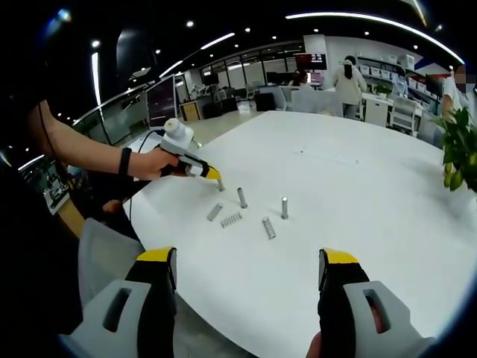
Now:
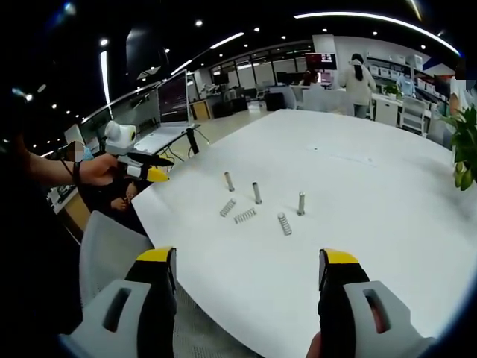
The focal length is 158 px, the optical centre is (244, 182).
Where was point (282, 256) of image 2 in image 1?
[267, 259]
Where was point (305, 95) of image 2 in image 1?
[293, 97]
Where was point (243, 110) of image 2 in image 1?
[233, 111]
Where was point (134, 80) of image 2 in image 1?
[125, 82]
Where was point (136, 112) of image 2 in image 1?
[126, 113]
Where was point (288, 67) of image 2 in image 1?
[279, 67]
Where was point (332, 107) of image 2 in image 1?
[321, 107]
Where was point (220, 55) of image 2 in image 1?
[211, 55]
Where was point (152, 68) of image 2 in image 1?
[143, 69]
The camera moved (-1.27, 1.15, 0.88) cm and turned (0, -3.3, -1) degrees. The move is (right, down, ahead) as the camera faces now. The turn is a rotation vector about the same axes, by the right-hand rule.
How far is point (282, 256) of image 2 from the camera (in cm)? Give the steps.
Same point in image 1: (267, 259)
Lens distortion: too large to triangulate
Estimated depth ~ 25.7 cm
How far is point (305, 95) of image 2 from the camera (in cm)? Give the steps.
Same point in image 1: (293, 97)
Lens distortion: too large to triangulate
Estimated depth ~ 111.0 cm
